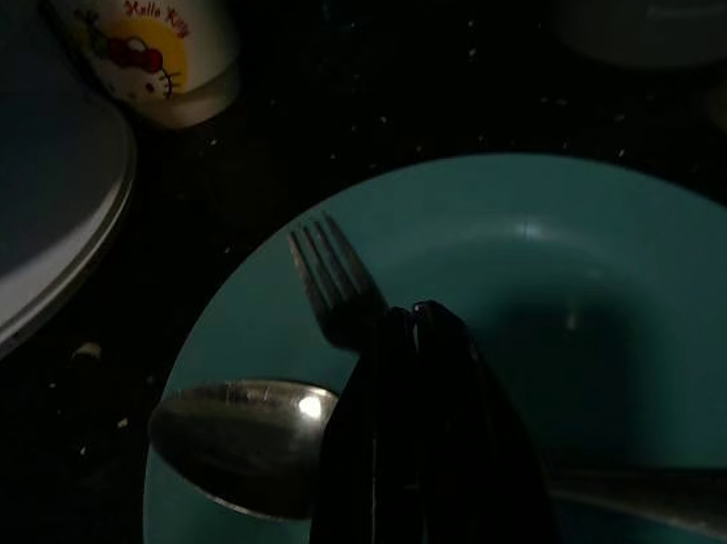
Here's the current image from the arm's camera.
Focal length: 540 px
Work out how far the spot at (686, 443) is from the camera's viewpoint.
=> Along the camera's viewing axis, the spot at (686, 443) is 6 in out.
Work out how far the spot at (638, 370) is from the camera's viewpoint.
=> Along the camera's viewing axis, the spot at (638, 370) is 7 in out.
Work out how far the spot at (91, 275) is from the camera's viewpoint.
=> Along the camera's viewing axis, the spot at (91, 275) is 10 in out.
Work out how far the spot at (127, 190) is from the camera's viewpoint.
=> Along the camera's viewing axis, the spot at (127, 190) is 11 in out.
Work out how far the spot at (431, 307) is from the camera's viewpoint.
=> Along the camera's viewing axis, the spot at (431, 307) is 4 in out.
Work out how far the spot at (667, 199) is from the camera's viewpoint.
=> Along the camera's viewing axis, the spot at (667, 199) is 8 in out.
